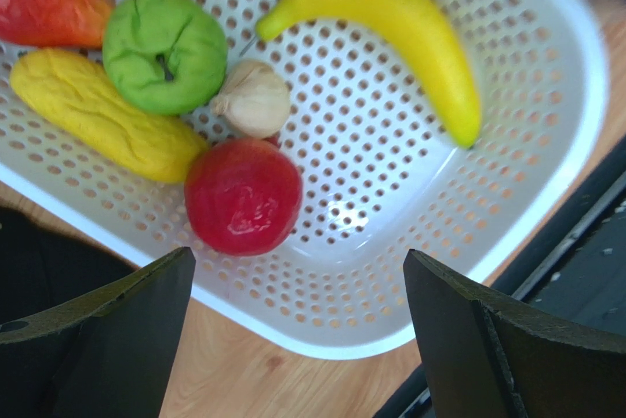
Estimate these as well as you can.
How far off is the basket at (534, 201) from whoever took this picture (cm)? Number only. 20.4
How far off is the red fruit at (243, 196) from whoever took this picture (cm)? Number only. 21.7
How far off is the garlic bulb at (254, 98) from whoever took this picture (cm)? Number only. 22.3
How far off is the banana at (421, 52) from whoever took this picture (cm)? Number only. 22.7
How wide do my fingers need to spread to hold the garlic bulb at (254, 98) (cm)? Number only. 4.3
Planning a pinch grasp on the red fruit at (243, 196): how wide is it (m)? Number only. 0.073
